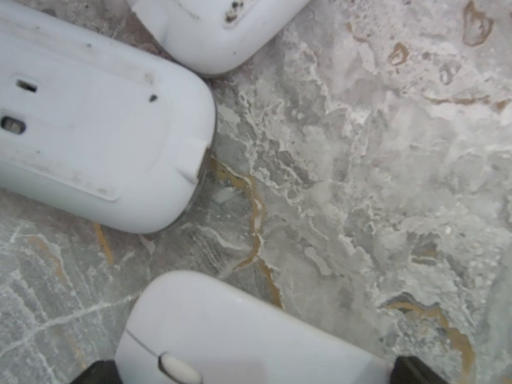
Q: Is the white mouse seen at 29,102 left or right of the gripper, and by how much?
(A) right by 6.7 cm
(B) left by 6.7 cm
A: B
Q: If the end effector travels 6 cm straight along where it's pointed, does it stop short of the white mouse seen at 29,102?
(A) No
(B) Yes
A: A
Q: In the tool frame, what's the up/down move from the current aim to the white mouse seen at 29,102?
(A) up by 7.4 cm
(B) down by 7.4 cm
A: A
